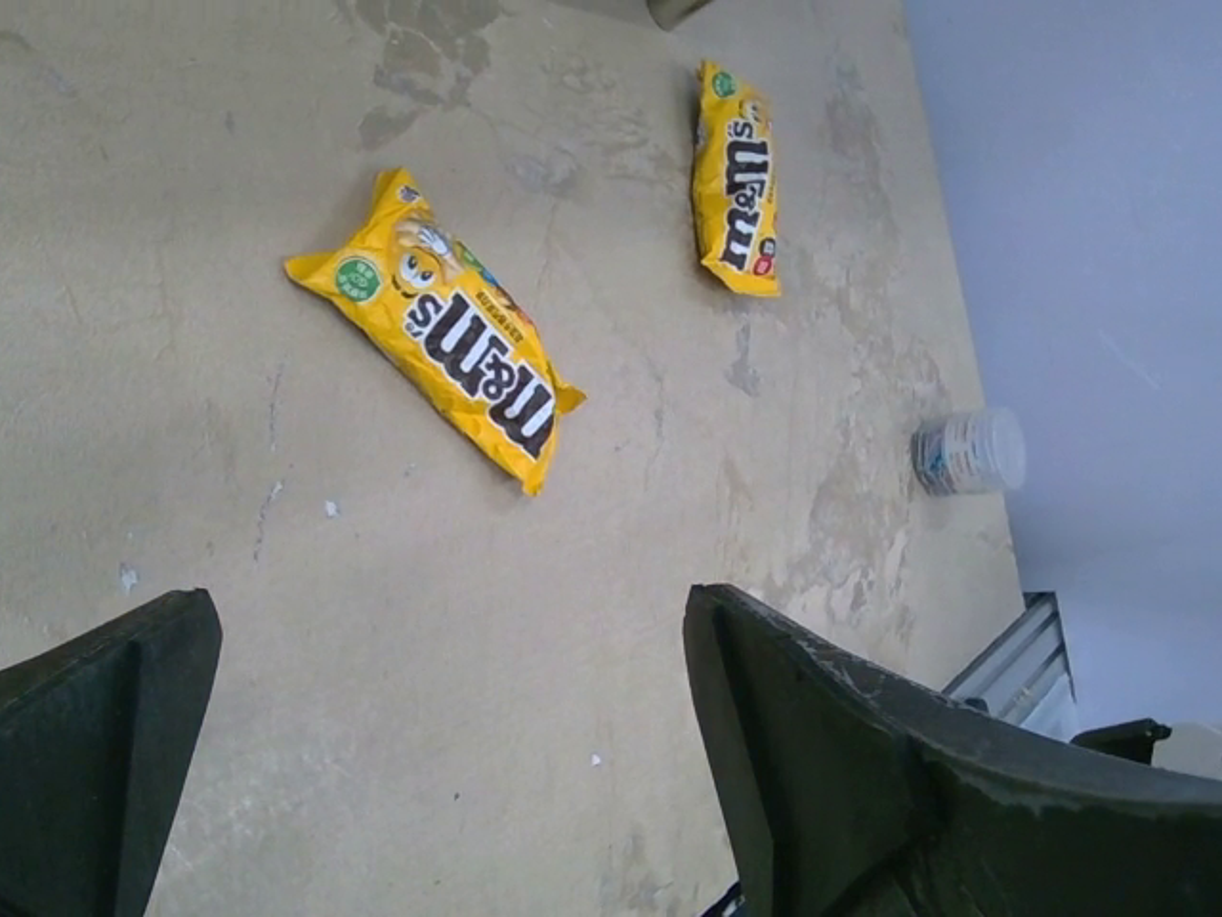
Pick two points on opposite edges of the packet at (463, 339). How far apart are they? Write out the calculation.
True size ≈ 11.1 cm
Endpoints: (357, 233), (557, 433)
Size in pixels = √((557 − 357)² + (433 − 233)²) = 283 px
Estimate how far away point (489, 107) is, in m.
0.359
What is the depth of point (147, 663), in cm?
11.8
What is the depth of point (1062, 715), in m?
0.701
